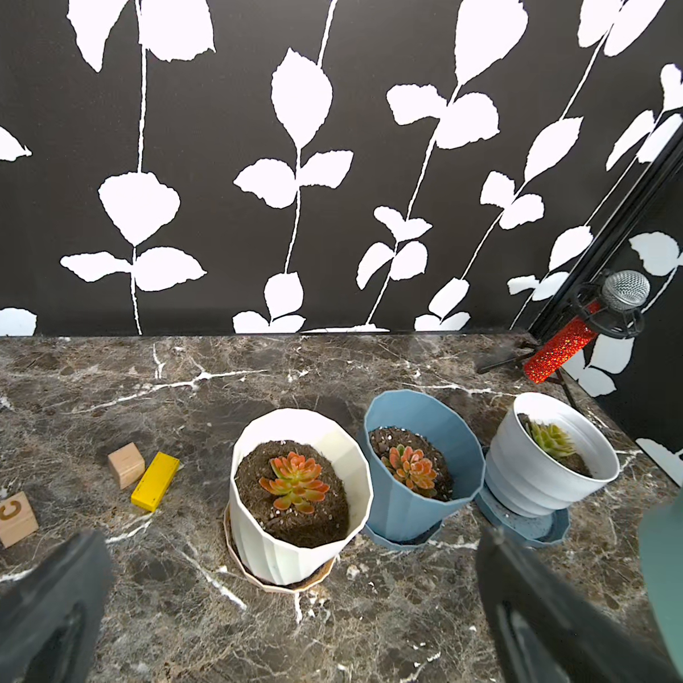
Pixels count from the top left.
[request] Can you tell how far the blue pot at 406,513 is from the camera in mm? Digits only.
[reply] 394
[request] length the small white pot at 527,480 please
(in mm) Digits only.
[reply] 157
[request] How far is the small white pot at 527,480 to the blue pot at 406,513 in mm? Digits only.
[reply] 194
